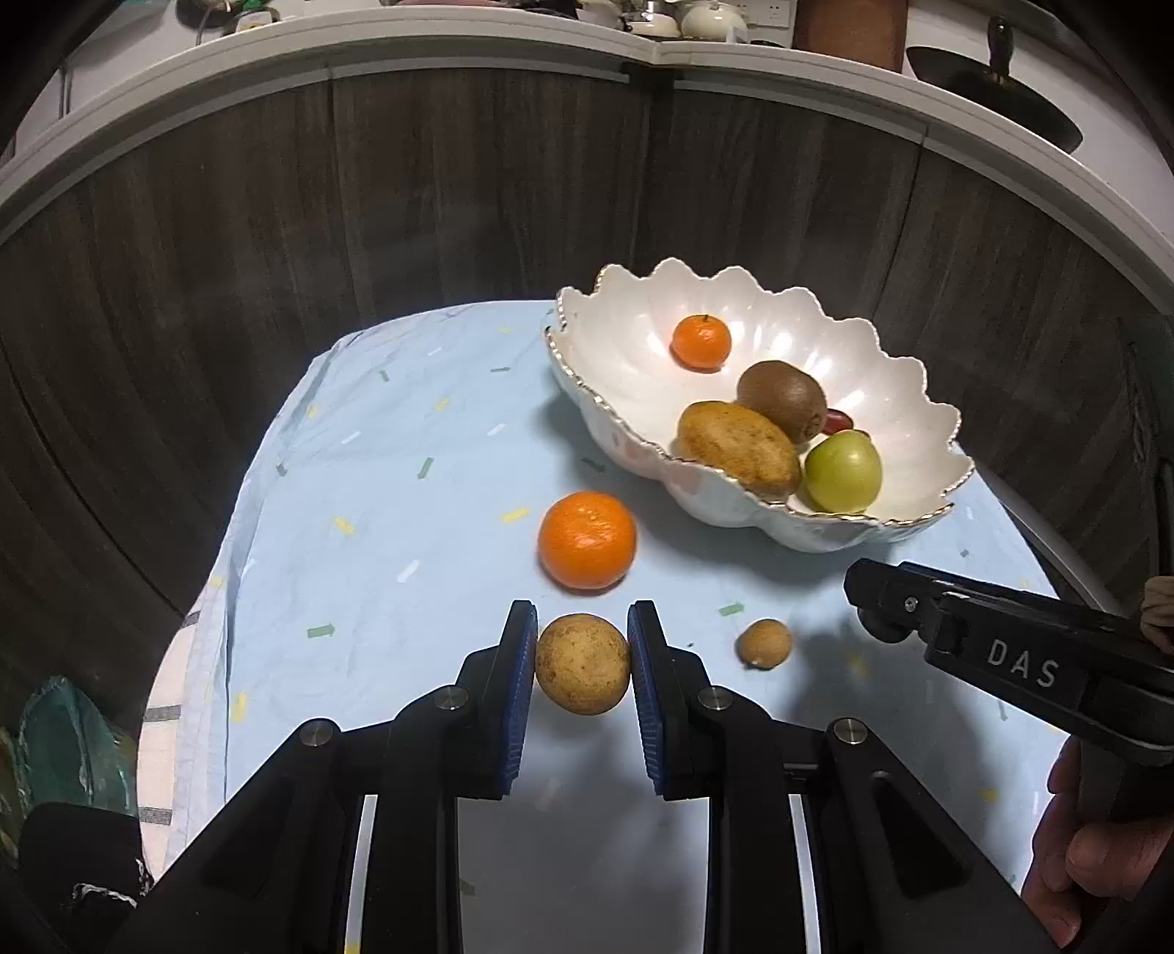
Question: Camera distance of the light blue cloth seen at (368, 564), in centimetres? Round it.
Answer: 20 centimetres.

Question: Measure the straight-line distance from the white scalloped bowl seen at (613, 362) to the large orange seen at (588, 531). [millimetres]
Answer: 164 millimetres.

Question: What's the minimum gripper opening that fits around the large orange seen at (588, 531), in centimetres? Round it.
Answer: 4 centimetres.

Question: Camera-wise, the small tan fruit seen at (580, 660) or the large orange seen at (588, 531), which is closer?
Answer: The small tan fruit.

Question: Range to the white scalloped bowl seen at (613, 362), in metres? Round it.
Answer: 0.31 metres.

